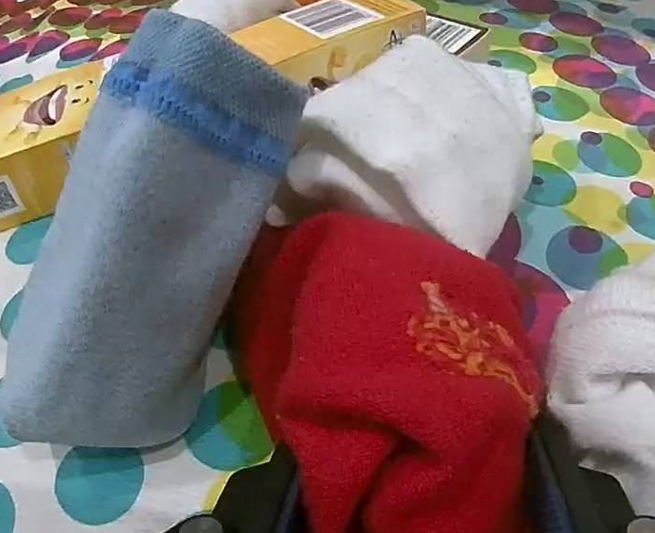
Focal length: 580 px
(1) is the camera less than 5 centimetres away from point column 374, row 320
Solution: no
(2) Compare the depth of point column 328, row 416 and point column 241, row 344. Which is farther?
Solution: point column 241, row 344
(3) Tell me how far it is between point column 270, row 162 and point column 634, row 476. Use centimeters.
Solution: about 9.2 centimetres
(4) distance from camera to point column 391, row 18 (centimeters)?
Solution: about 15.1 centimetres
